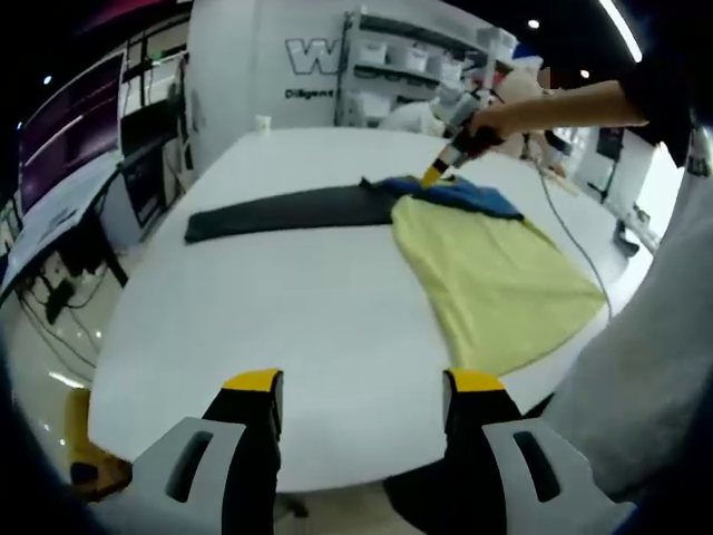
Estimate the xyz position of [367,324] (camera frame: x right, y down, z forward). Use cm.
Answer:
(0.4, 5.0, 21.5)

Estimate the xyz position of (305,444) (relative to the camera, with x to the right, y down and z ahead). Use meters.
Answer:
(-0.040, 0.122, 0.131)

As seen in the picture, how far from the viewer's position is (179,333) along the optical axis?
177mm

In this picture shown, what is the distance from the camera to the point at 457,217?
386 millimetres

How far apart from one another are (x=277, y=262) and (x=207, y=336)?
0.119m

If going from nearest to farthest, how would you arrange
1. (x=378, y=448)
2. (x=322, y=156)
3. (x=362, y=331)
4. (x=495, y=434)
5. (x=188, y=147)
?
(x=495, y=434) → (x=378, y=448) → (x=362, y=331) → (x=322, y=156) → (x=188, y=147)

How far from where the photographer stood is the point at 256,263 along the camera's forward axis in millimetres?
262

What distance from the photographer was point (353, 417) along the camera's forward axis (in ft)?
0.492

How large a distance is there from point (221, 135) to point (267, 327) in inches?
101.59

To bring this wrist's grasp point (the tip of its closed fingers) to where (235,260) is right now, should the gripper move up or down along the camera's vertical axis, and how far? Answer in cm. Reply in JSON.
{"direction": "up", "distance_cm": 6.3}

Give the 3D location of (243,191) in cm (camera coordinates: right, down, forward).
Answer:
(-23.4, -15.5, 40.8)

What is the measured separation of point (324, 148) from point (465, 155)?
48.0 cm

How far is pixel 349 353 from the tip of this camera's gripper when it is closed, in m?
0.070

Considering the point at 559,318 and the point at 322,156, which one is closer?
the point at 559,318

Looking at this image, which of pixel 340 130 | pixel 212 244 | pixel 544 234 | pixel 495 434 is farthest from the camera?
pixel 340 130

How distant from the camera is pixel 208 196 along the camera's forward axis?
39.2cm

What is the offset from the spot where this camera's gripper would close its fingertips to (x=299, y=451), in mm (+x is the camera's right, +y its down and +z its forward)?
(-41, 75, 1)

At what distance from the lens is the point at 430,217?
14.67 inches

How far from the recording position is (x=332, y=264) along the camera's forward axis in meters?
0.271

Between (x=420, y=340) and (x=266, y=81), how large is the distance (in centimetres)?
266.1

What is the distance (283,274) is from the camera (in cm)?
25.2

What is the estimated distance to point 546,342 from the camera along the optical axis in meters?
0.204

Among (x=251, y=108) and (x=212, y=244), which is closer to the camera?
(x=212, y=244)

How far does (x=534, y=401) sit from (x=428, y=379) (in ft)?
0.375

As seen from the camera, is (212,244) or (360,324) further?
(212,244)

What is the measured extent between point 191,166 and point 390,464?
2817 millimetres

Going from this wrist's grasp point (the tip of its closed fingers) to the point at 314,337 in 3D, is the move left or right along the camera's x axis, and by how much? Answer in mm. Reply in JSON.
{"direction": "left", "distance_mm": 39}
